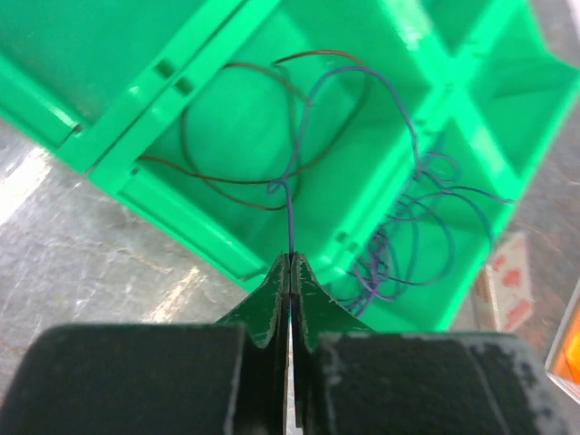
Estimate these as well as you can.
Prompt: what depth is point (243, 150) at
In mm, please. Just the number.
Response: 244

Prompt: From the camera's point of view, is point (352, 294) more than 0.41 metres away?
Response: Nope.

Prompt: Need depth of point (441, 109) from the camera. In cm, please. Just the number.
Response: 22

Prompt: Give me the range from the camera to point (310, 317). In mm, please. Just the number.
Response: 84

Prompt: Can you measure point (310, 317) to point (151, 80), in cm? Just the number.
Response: 12

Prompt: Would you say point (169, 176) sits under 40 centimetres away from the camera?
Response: Yep.

